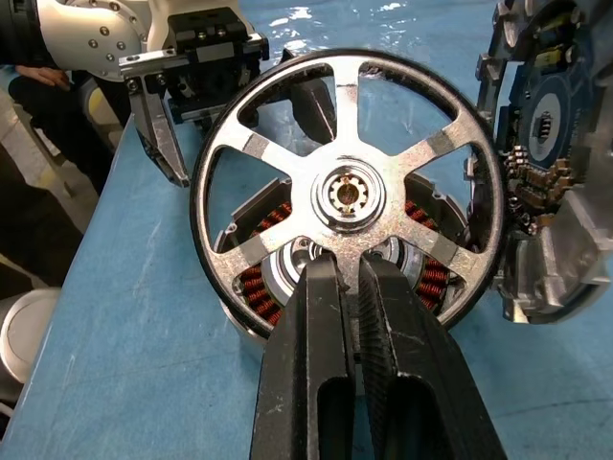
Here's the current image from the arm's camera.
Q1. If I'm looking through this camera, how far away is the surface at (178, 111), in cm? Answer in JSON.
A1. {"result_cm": 20.8}

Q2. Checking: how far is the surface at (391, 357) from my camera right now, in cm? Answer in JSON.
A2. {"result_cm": 6.2}

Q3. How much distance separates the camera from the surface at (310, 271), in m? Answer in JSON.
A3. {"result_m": 0.082}

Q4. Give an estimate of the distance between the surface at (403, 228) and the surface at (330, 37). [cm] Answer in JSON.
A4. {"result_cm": 34.8}

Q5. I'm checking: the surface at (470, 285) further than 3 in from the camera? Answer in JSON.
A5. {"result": true}

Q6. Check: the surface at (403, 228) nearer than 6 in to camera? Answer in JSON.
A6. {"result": true}

